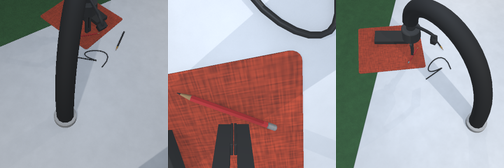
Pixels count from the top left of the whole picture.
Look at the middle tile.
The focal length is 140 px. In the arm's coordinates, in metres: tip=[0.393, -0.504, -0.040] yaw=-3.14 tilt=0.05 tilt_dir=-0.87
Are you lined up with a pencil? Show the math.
Pencil: pixel (229, 111)
Going straight down, the gripper lands at: (234, 116)
Gap right in the picture ~ -0.005 m
Gap up in the picture ~ 0.006 m
Picture right, in the arm's axes = (cos(yaw), sin(yaw)) = (cos(-3.14), sin(-3.14)) = (-1.000, -0.002)
Picture up, in the arm's axes = (-sin(yaw), cos(yaw)) = (0.002, -1.000)
Move = gap right * picture right + gap up * picture up = -0.005 * (-1.000, -0.002) + 0.006 * (0.002, -1.000) = (0.005, -0.006) m
New position = tip + move = (0.393, -0.504) + (0.005, -0.006) = (0.398, -0.510) m
Distance to move = sqrt(0.005**2 + (-0.006)**2) = 0.008 m
Lined up (within 0.02 m)? 0.008 < 0.02, so yes
